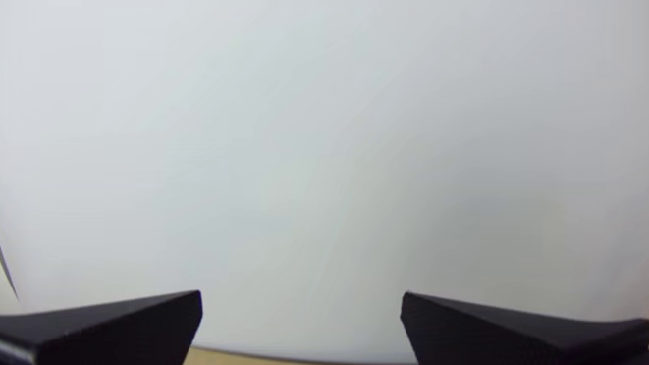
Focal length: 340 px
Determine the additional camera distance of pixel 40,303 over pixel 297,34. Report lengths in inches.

~6.6 inches.

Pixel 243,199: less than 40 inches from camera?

Yes.

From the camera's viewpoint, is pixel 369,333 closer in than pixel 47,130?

No.

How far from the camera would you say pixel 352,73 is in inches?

~16.3 inches.

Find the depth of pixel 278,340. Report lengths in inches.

~23.4 inches.

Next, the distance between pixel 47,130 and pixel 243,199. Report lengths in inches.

~14.4 inches.

